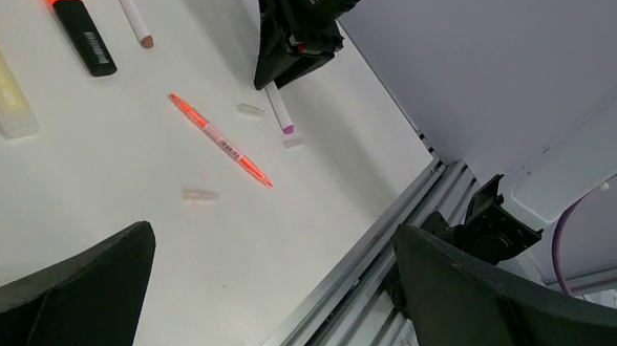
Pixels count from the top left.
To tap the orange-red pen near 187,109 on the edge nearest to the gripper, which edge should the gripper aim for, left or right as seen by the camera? right
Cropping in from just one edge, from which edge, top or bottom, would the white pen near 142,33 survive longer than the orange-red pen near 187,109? bottom
